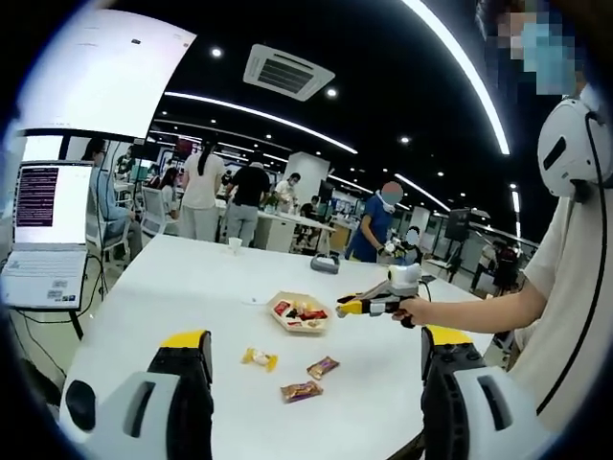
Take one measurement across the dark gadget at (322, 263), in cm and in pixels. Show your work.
Physical size ≈ 17.0 cm
Opposite edges: (310, 262), (339, 265)
Apparent size = √((339 − 310)² + (265 − 262)²) = 29 px
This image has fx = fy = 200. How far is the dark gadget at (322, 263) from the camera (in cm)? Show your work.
Depth = focal length × physical size / apparent size = 200 × 17.0 / 29 = 117.2 cm
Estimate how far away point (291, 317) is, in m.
0.59
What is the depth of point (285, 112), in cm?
348.3
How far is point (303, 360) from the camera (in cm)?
42.2
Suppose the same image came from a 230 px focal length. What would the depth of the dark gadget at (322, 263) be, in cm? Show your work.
Depth = focal length × physical size / apparent size = 230 × 17.0 / 29 = 134.8 cm
